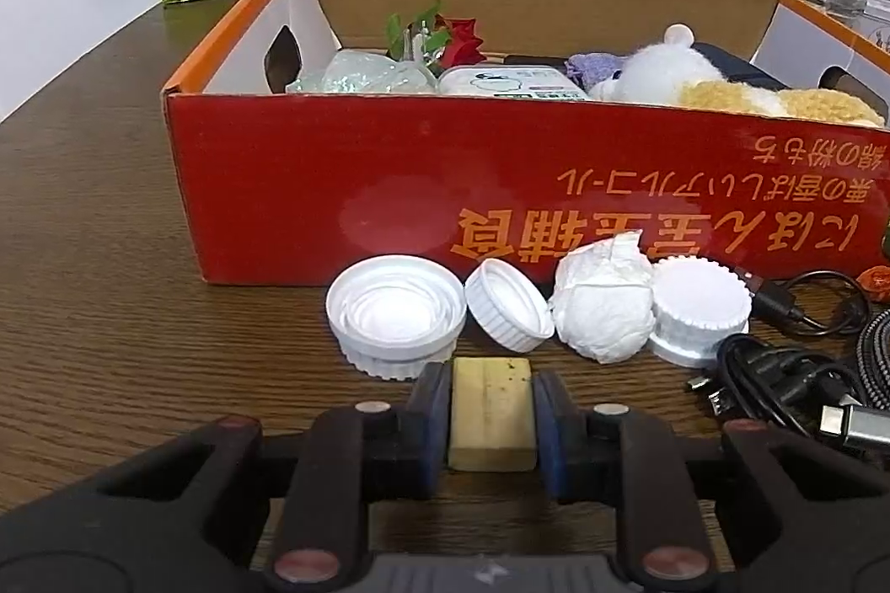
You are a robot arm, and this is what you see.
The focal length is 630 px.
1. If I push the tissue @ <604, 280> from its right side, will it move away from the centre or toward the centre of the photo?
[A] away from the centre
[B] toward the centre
[B] toward the centre
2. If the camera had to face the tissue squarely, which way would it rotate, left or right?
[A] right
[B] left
[A] right
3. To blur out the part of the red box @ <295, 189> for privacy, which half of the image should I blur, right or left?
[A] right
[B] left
[B] left
